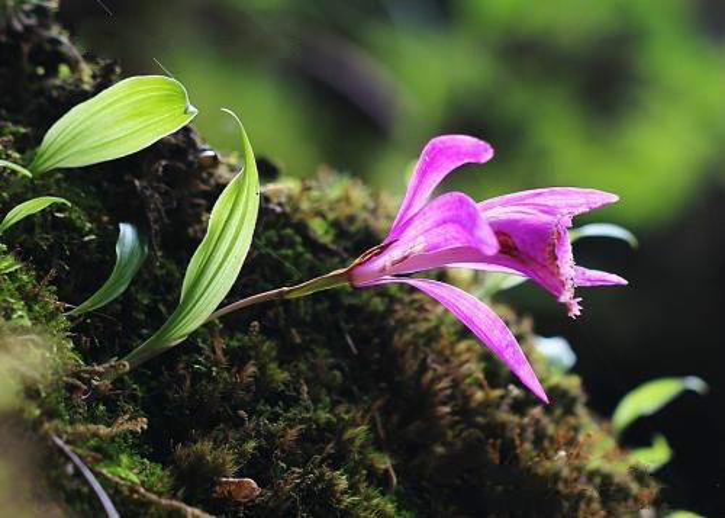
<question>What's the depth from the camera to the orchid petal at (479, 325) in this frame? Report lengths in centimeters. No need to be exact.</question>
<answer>Somewhere near 28 centimeters.</answer>
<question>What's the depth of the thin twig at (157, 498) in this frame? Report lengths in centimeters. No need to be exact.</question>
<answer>Somewhere near 25 centimeters.</answer>
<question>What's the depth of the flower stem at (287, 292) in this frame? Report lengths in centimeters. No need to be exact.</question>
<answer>Somewhere near 28 centimeters.</answer>
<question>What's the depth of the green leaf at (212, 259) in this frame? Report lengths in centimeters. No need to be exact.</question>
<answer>Somewhere near 28 centimeters.</answer>
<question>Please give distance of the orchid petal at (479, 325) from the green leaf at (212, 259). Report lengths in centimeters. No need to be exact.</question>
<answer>That's roughly 6 centimeters.</answer>
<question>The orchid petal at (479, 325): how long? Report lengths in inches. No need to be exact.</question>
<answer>Looks like 2 inches.</answer>
